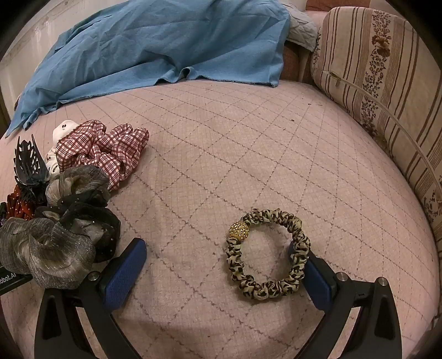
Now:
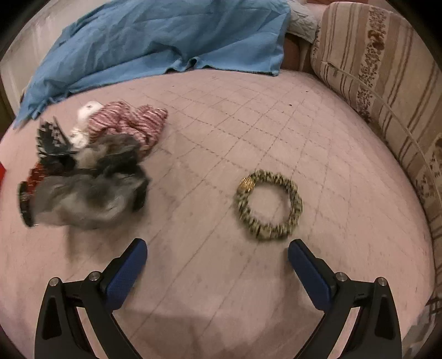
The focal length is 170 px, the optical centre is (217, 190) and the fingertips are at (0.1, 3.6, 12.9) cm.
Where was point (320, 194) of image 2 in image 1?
[330, 234]
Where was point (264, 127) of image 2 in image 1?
[263, 149]
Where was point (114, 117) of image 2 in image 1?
[86, 141]
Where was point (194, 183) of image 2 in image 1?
[175, 228]
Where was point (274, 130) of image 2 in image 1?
[274, 153]
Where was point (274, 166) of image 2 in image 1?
[275, 202]
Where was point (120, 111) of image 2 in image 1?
[93, 134]
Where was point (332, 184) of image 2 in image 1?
[343, 220]
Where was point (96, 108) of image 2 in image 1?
[69, 129]
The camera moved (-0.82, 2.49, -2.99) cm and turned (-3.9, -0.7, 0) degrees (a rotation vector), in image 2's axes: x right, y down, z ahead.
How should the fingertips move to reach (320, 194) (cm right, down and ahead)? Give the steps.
Same point in image 1: (330, 234)
Lens distortion: too large to triangulate
Depth by eye ~ 14.5 cm
Right of the camera ~ 10.1 cm
Down from the camera ~ 0.4 cm
Offset = (right, down, depth) - fingertips = (10.1, 0.4, 14.5) - (0.1, 3.6, 12.9) = (10.0, -3.2, 1.6) cm
Is that point where the fingertips would close? no
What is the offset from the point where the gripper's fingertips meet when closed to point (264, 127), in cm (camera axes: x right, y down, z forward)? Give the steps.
Same point in image 1: (263, 149)
Lens distortion: small
Without the rotation = (263, 149) rotated by (3.9, 0.7, 0) degrees = (266, 136)
Disparity in y = 136 - 127 = 9 px, too small to triangulate
Depth by eye ~ 20.0 cm
Right of the camera ~ 6.0 cm
Down from the camera ~ -8.0 cm
Offset = (right, down, depth) - fingertips = (6.0, -8.0, 20.0) - (0.1, 3.6, 12.9) = (5.9, -11.6, 7.1) cm
Is that point where the fingertips would close? no
